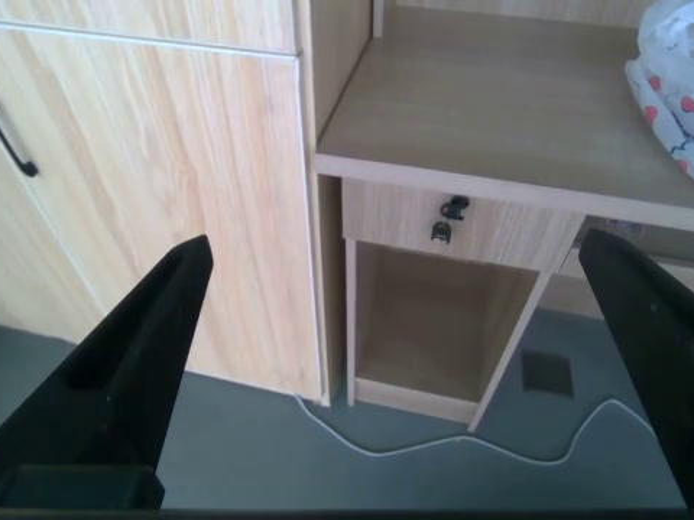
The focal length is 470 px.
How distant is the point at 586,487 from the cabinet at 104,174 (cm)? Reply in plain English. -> The actual distance between the cabinet at 104,174 and the point at 586,487 is close to 105.8 cm.
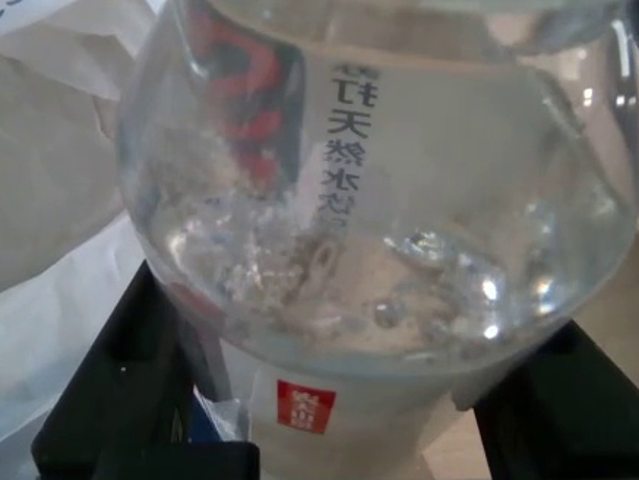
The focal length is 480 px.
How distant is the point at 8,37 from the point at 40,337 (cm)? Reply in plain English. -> The actual distance between the point at 40,337 and the point at 8,37 is close to 18.4 cm.
